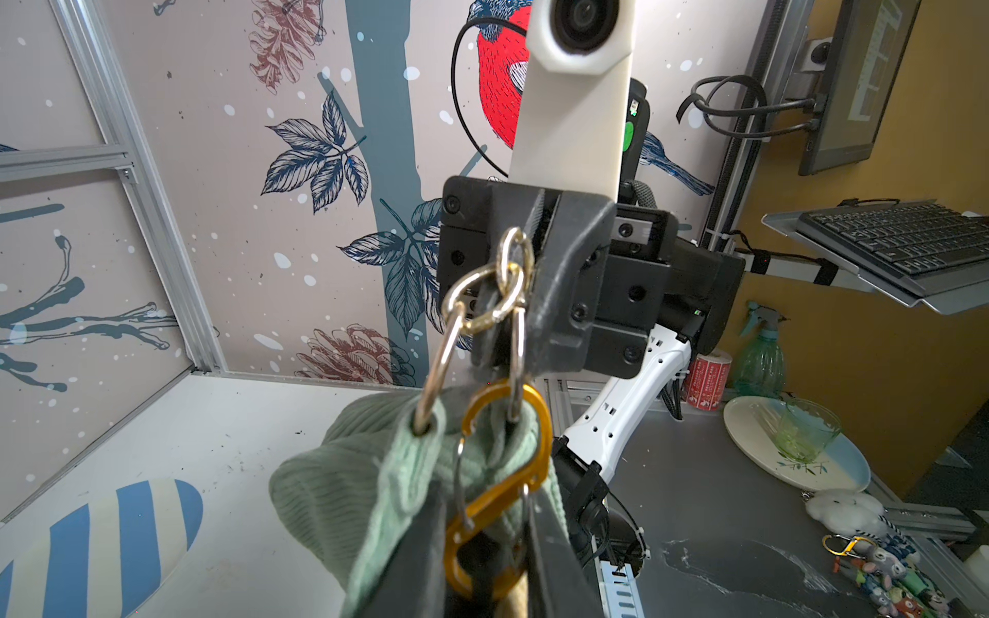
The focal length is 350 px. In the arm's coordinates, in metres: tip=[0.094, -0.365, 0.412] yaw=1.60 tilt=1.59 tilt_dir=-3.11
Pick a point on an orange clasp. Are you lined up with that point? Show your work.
Orange clasp: pixel (540, 444)
Going straight down, the gripper lands at: (488, 498)
Gap right in the picture ≈ 0.011 m
Gap up in the picture ≈ -0.006 m (measured in the arm's xy plane; from this camera angle, the point appears above the landing spot)
Picture right, in the arm's axes = (cos(yaw), sin(yaw)) = (cos(1.60), sin(1.60)) = (-0.029, 1.000)
Picture up, in the arm's axes = (-sin(yaw), cos(yaw)) = (-1.000, -0.029)
Move = gap right × picture right + gap up × picture up = 0.011 × (-0.029, 1.000) + (-0.006) × (-1.000, -0.029) = (0.006, 0.011) m
Target = tip + move = (0.094, -0.365) + (0.006, 0.011) = (0.100, -0.354) m
Length of the move = √(0.006² + 0.011²) = 0.013 m
Lined up (within 0.02 m)? 0.013 < 0.02, so yes
